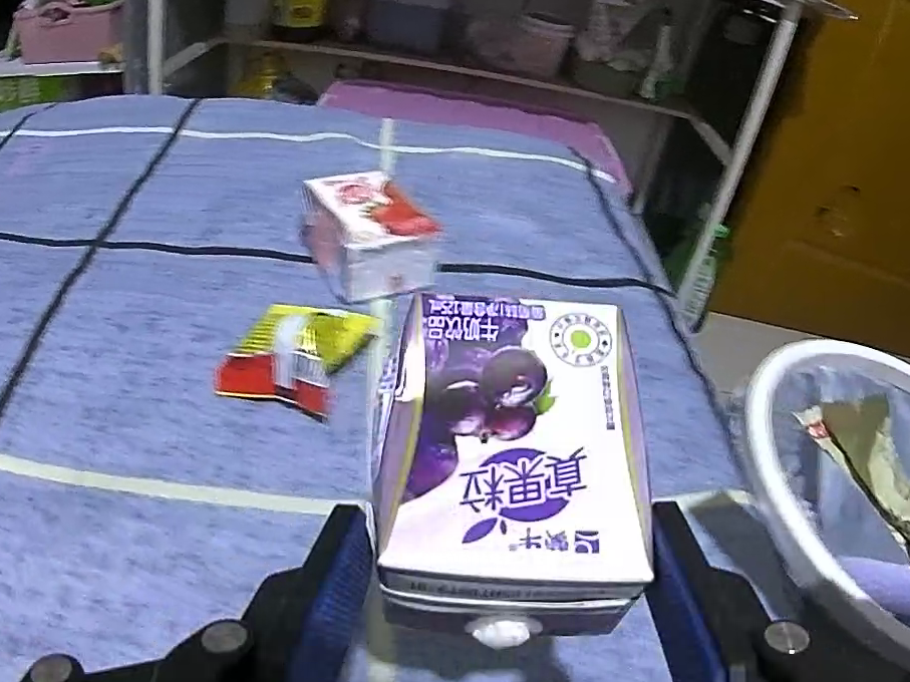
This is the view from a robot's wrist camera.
The distance from the camera to the purple carton located at (508, 488) comes out to 11.3 centimeters.
The purple carton located at (508, 488) is roughly 5.2 centimeters across.
The photo places the pink-lidded box located at (368, 235) at a depth of 29.4 centimeters.
